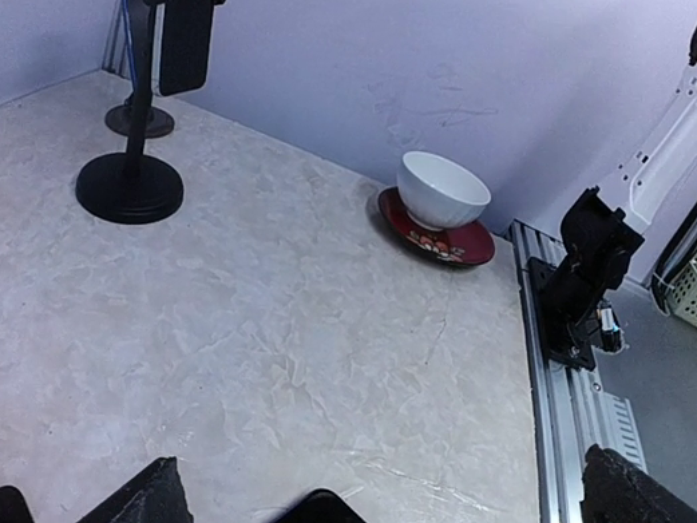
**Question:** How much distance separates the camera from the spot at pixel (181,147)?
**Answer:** 548 mm.

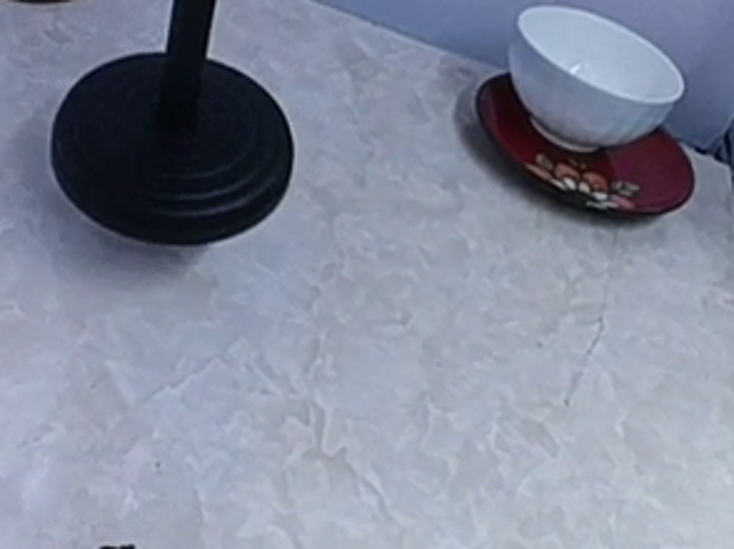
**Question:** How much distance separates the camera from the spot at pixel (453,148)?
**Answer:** 554 mm.

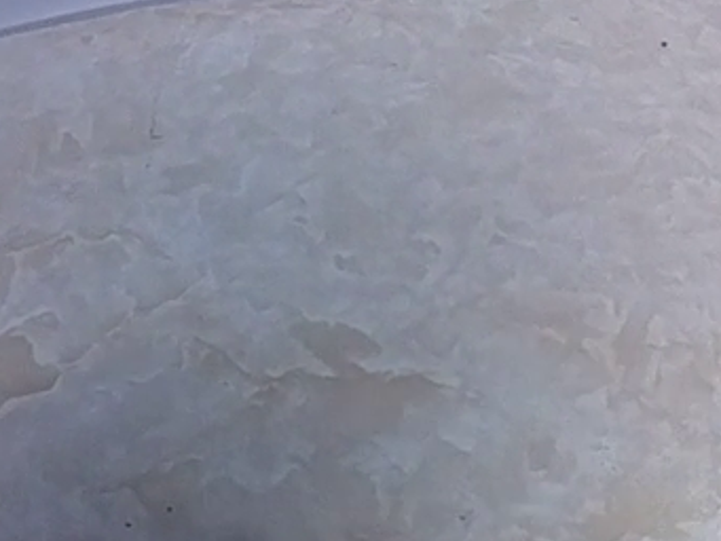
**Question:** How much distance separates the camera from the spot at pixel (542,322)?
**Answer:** 240 mm.

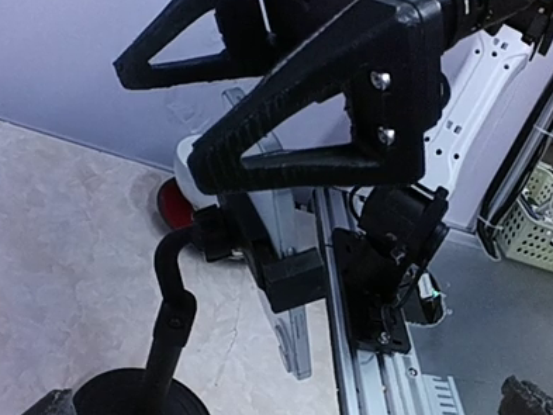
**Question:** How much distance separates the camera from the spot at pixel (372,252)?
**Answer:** 526 mm.

